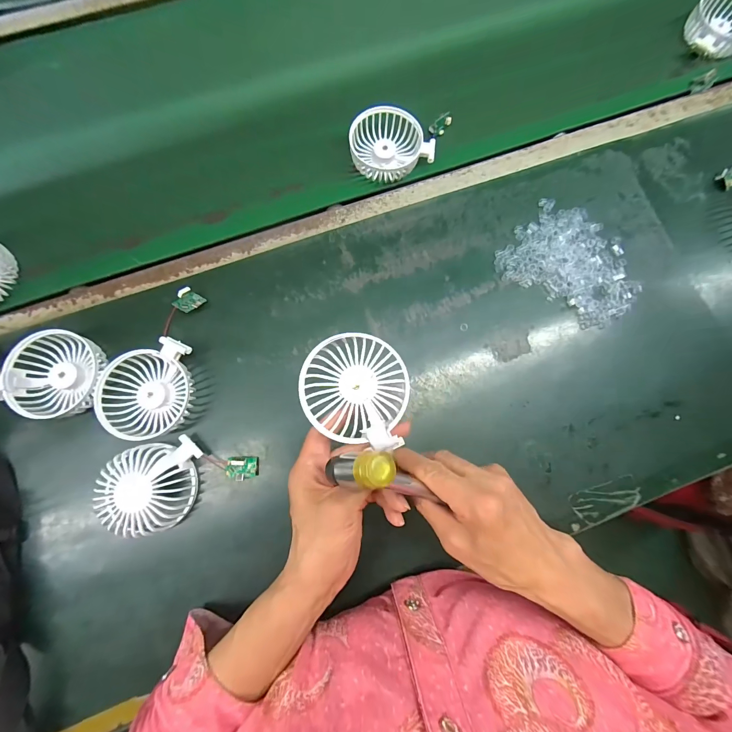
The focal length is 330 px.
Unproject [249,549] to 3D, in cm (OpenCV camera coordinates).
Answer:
(-11.8, 18.6, 33.9)

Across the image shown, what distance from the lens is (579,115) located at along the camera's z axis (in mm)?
563

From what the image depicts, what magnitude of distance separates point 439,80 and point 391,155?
40.5 cm

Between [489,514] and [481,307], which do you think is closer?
[489,514]

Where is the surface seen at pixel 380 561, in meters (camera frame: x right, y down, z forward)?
(0.015, 0.199, 0.341)

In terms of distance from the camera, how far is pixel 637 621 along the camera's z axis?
0.243 m

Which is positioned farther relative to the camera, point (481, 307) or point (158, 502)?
point (481, 307)

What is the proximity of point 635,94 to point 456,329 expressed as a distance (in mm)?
495

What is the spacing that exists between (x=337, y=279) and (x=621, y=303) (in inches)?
13.09

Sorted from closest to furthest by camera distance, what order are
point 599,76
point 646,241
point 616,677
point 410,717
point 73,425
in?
point 410,717
point 616,677
point 73,425
point 646,241
point 599,76

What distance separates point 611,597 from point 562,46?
0.815 m

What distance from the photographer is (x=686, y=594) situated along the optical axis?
0.995 metres

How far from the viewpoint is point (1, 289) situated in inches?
15.02

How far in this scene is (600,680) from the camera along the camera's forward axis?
8.78 inches

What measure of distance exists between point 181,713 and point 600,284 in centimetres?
55.3

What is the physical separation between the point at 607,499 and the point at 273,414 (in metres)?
0.372

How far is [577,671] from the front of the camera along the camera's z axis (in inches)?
8.87

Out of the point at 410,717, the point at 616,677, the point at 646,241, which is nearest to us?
the point at 410,717

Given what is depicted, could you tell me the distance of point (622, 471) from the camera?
36.1 centimetres

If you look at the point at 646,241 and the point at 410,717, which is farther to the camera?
the point at 646,241

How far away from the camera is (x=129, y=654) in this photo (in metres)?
0.318

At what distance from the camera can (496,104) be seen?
643mm

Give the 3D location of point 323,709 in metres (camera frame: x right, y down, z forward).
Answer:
(-0.027, 0.224, 0.218)
